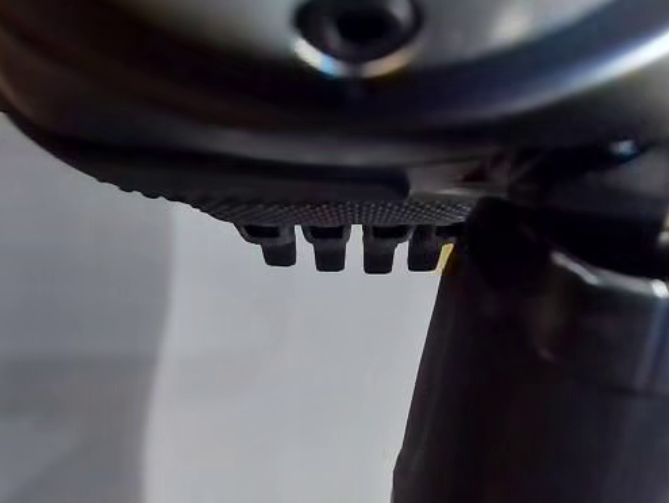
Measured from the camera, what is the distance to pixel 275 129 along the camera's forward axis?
5.2cm

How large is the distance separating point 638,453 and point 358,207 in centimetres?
5.8

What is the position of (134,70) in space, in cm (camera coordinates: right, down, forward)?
(-2.3, -2.0, 5.1)

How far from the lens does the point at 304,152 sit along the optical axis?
5.5 cm

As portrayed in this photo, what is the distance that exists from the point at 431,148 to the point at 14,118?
0.183ft

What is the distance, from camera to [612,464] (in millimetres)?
55

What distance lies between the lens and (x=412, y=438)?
0.077 meters

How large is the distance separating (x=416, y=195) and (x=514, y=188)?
0.55 inches

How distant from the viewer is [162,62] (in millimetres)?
50

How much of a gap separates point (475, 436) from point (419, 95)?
5.2 centimetres

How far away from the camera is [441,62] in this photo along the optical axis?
0.046 m

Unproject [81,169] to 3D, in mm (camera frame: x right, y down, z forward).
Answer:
(-38, -12, 65)

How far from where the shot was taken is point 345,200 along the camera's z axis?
66 mm

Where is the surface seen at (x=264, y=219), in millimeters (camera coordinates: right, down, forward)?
(-15, -6, 86)

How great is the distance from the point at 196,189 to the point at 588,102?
55 millimetres

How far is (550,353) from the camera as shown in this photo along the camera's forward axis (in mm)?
57

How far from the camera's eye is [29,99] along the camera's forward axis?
55mm

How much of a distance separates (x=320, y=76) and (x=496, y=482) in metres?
0.064
